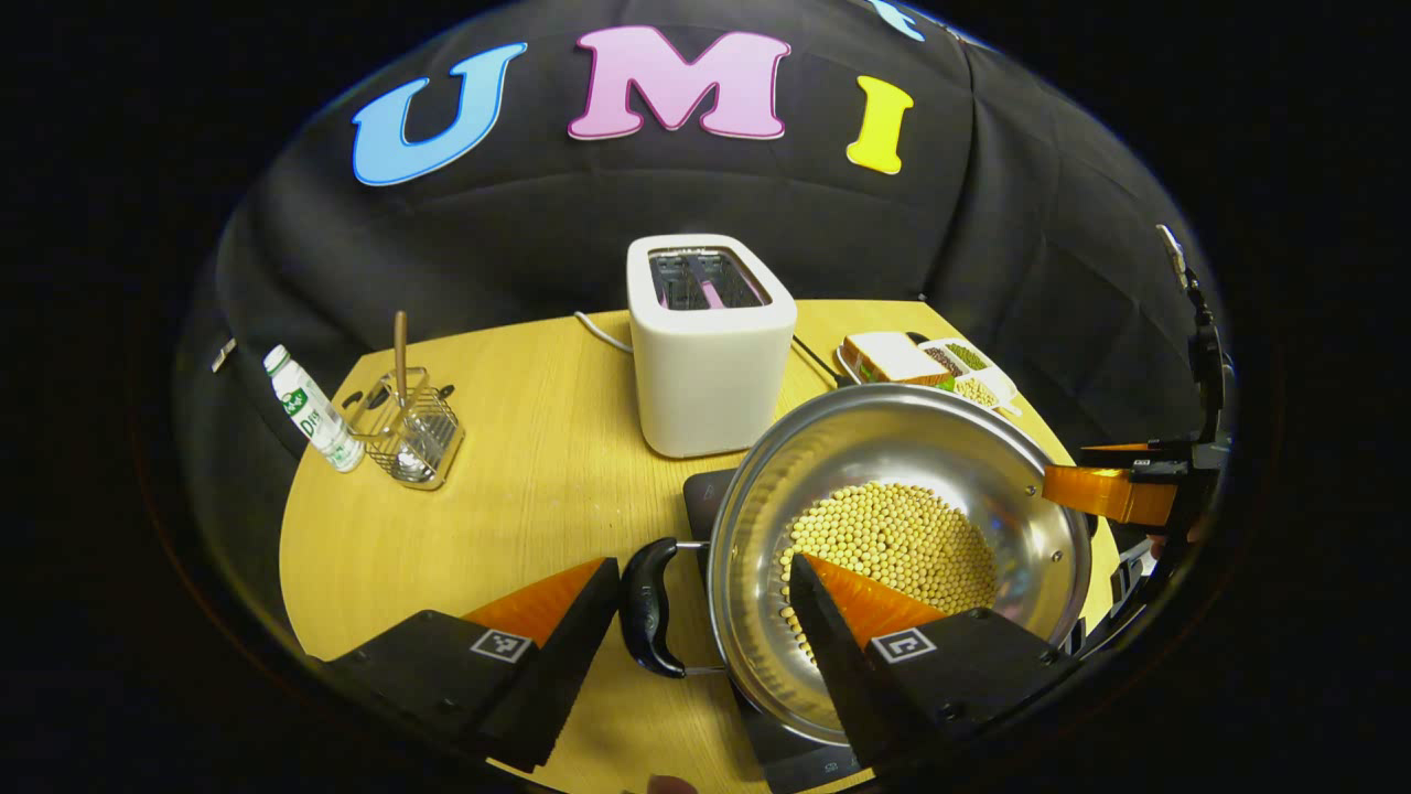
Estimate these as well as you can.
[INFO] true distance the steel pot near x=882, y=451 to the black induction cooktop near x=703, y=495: 13 centimeters
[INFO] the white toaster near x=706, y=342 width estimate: 11 centimeters
